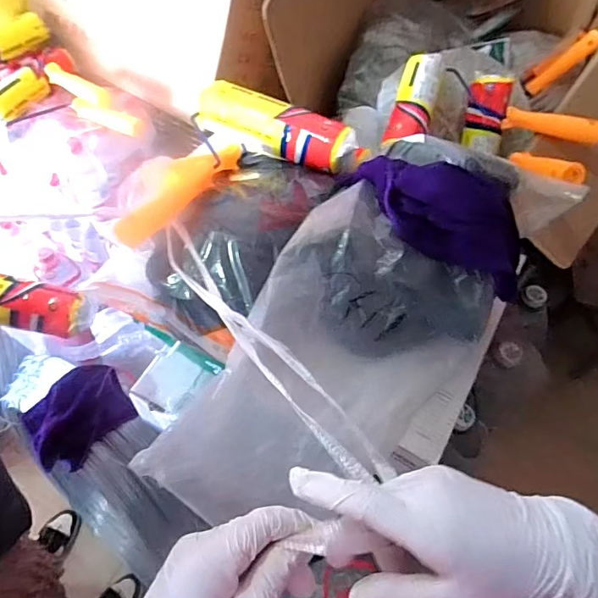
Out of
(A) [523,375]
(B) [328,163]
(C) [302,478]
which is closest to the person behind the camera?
(C) [302,478]

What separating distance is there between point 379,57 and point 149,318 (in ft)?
2.349

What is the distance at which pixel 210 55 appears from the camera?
868 mm

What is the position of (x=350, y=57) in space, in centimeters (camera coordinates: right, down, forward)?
(10.5, -49.9, 101.8)

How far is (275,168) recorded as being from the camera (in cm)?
68.3

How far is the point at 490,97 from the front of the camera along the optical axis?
2.884ft

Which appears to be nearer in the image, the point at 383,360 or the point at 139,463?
the point at 139,463

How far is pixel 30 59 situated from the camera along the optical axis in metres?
0.988

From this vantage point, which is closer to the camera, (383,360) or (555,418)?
(383,360)

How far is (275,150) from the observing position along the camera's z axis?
67.6 cm

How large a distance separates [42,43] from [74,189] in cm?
32.6

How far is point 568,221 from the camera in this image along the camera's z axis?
0.823m

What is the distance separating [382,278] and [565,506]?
304 mm

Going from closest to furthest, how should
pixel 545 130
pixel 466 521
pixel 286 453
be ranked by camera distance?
pixel 466 521, pixel 286 453, pixel 545 130

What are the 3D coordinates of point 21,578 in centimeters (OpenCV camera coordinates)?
(-37.3, 37.7, 61.0)

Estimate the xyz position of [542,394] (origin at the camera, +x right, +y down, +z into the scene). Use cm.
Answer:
(62.1, 24.5, 123.9)

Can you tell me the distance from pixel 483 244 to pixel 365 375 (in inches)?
7.86

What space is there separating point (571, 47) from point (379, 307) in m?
0.818

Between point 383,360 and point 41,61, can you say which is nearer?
point 383,360

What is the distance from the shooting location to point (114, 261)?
0.604m

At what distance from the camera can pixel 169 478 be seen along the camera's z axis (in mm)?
378

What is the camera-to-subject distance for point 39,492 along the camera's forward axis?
1.293 metres

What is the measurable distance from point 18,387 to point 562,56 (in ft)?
4.313
